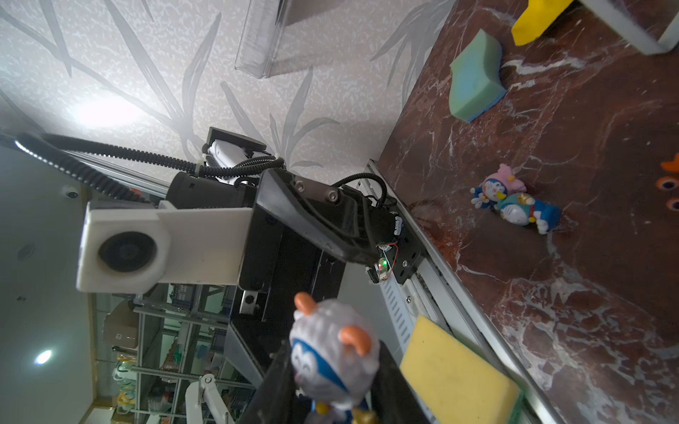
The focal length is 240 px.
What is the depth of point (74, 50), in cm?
56.5
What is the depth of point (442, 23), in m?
0.578
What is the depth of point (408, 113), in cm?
56.1
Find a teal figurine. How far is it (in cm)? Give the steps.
Position in the image: (522, 209)
Endpoints: (522, 225), (534, 198)
Size in the image = √((534 − 522)² + (225 − 198)²) = 30 px
Physical size ≈ 2.7 cm
Depth = focal length × physical size ÷ size in the image = 240 × 2.7 ÷ 30 = 21.6 cm
